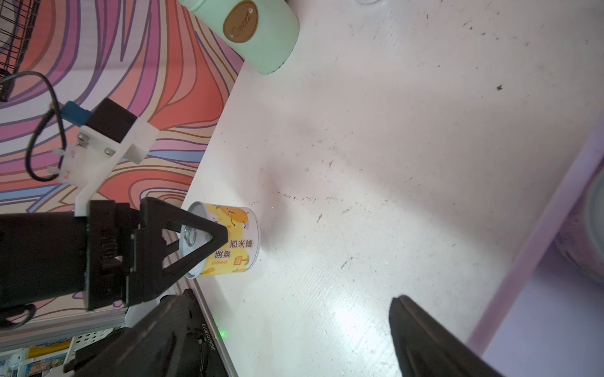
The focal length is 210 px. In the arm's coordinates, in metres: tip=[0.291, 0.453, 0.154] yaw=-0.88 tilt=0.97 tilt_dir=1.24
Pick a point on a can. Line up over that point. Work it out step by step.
Can: pixel (233, 258)
Spot straight below the gripper: (382, 285)
Offset right in the picture ≈ -0.136 m
Offset up in the picture ≈ 0.023 m
Picture right, in the arm's axes = (cos(yaw), sin(yaw)) = (cos(-0.88), sin(-0.88)) = (0.637, -0.771)
Picture up, in the arm's axes = (-sin(yaw), cos(yaw)) = (0.771, 0.637)
Move = offset right × picture right + offset up × picture up = -0.136 × (0.637, -0.771) + 0.023 × (0.771, 0.637) = (-0.069, 0.120) m
New position = tip + move = (0.291, 0.453) + (-0.069, 0.120) = (0.222, 0.573) m
Distance to move = √((-0.069)² + 0.120²) = 0.138 m
Lined up already (within 0.02 m)? 0.138 ≥ 0.02, so no
